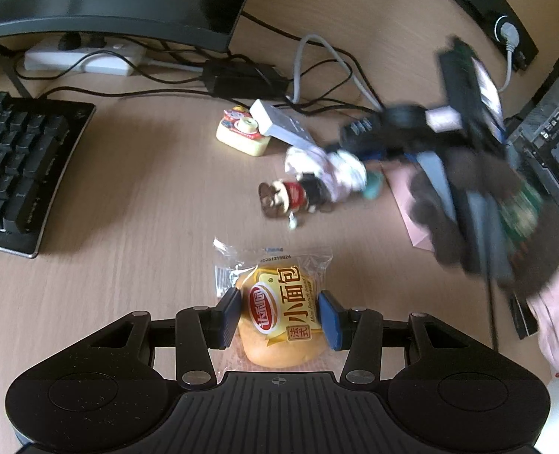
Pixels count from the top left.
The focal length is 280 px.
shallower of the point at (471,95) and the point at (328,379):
The point at (328,379).
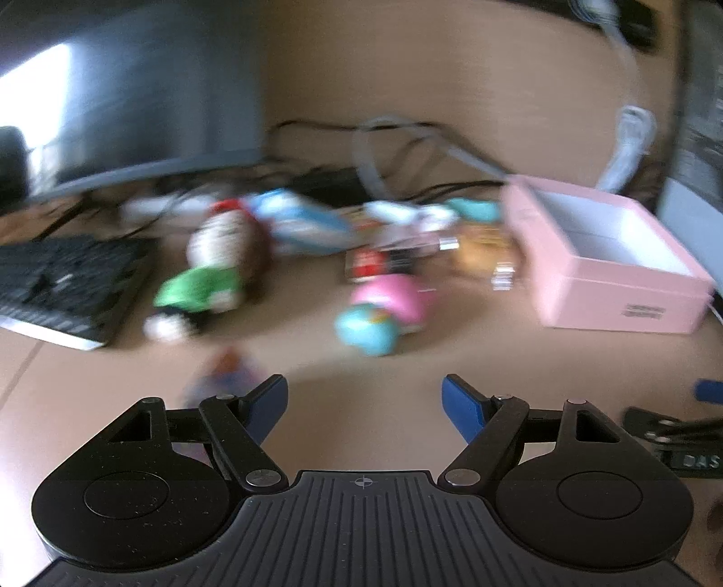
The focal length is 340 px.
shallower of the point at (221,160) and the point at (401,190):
The point at (221,160).
